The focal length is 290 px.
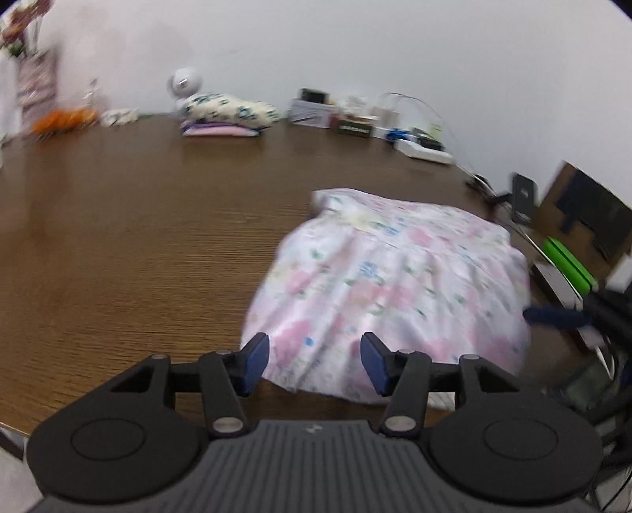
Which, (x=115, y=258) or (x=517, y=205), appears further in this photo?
(x=517, y=205)

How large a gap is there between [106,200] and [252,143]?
305mm

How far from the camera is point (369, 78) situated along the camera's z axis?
66.9 centimetres

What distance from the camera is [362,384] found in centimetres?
14.6

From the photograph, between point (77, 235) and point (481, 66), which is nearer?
point (77, 235)

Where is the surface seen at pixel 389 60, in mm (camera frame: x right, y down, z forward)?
(193, -551, 638)

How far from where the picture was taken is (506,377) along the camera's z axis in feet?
0.247

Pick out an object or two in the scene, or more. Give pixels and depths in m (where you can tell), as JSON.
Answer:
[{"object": "plain white wall", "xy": [355, 48], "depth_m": 0.614}, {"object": "big brown wooden worktop", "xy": [138, 244], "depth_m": 0.224}, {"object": "soft flowery cloth", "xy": [395, 291]}]

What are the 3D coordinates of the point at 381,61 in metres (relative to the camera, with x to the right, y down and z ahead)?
(0.171, -0.542, 0.640)

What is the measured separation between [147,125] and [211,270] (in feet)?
1.779

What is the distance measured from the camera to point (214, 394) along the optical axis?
0.072 meters

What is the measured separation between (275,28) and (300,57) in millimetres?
108

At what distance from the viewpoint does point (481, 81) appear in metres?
0.676

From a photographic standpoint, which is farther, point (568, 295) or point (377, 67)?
point (377, 67)

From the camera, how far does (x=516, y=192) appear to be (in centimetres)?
40.7

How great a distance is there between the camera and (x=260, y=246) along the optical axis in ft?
0.844

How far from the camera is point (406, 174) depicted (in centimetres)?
53.5

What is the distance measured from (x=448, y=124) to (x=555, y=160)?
0.557 metres
